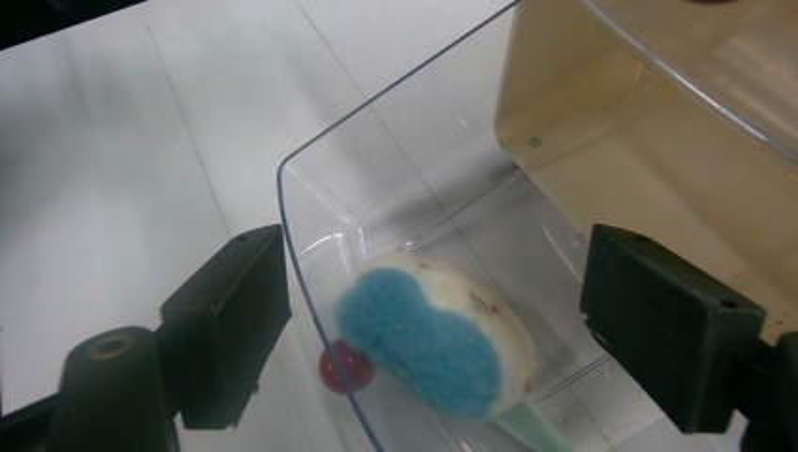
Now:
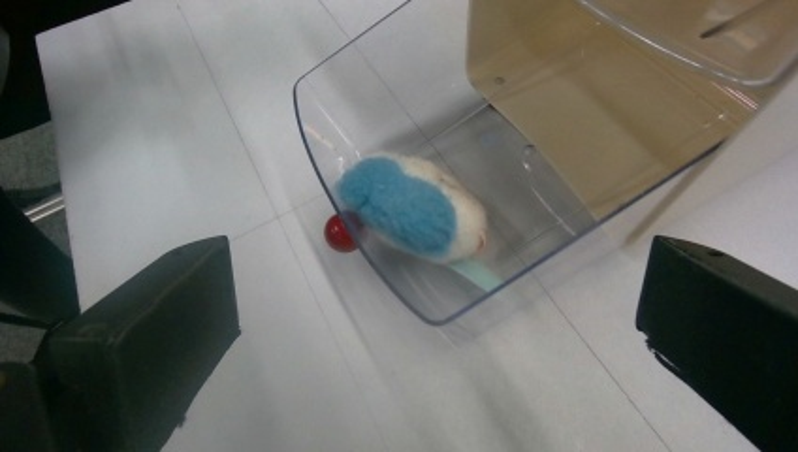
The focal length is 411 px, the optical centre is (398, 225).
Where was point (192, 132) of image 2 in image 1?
[158, 191]
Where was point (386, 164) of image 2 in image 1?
[404, 287]
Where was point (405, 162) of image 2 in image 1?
[429, 281]
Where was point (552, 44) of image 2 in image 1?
[601, 97]
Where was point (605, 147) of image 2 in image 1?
[674, 239]
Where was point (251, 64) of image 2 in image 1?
[231, 104]
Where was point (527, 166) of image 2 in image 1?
[571, 251]
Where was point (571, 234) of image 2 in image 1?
hidden
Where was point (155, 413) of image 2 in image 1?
on the gripper
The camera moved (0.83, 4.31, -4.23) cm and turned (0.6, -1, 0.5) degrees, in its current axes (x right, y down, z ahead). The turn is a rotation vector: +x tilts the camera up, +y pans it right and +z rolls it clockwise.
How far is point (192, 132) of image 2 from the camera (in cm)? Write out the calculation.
In image 1: (158, 191)
Lens distortion: small
Corrected for the turn = (158, 191) rotated by (-0.6, 1, -0.5) degrees = (167, 198)
Disparity in y = 198 - 132 = 66 px
Pixels from centre = 198 - 225 = -27 px
Depth = (focal length * move down - pixels from centre * move ahead) / disparity = (411 * 4.31 - (-27) * (-4.23)) / 66 = (1771.41 - 114.21) / 66 = 1657.2 / 66 = 25.1 cm
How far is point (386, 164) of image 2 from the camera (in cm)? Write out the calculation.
In image 1: (404, 287)
Lens distortion: small
Corrected for the turn = (404, 287) rotated by (-0.6, 1, -0.5) degrees = (412, 291)
Disparity in y = 291 - 164 = 127 px
Pixels from centre = 291 - 225 = 66 px
Depth = (focal length * move down - pixels from centre * move ahead) / disparity = (411 * 4.31 - 66 * (-4.23)) / 127 = (1771.41 - (-279.18)) / 127 = 2050.59 / 127 = 16.1 cm
